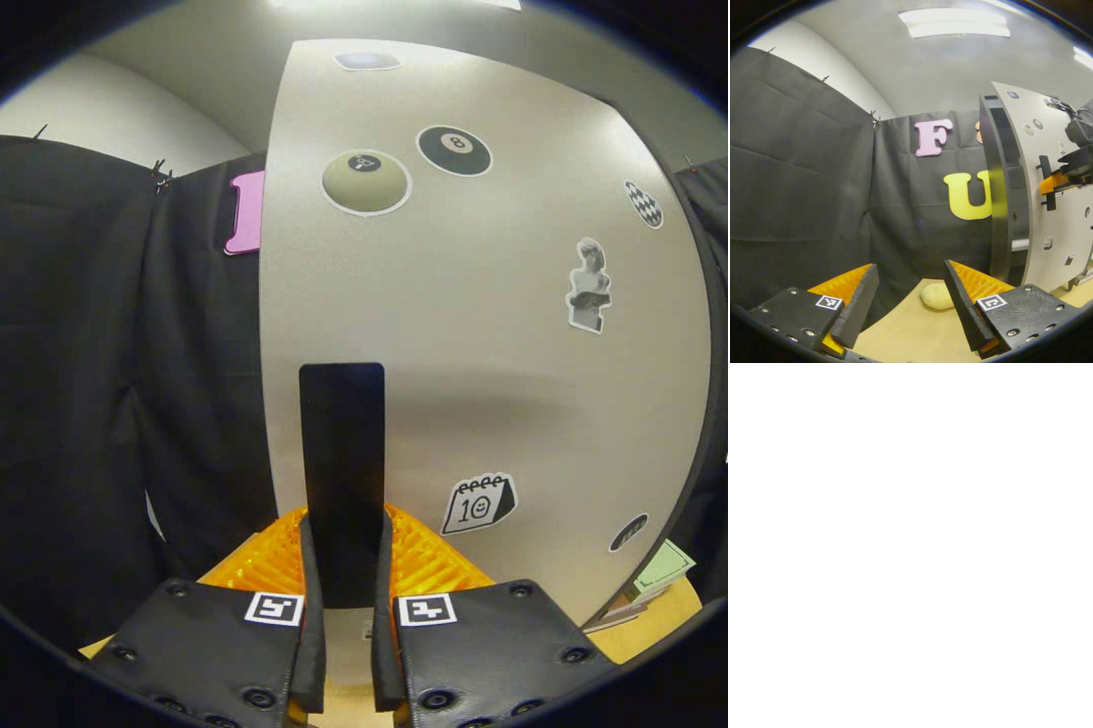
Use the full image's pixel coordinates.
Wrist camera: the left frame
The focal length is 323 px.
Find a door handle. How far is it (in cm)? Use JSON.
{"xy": [341, 475], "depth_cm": 11.9}
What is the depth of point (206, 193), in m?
0.531
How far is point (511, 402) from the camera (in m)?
0.152
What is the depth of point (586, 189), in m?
0.143
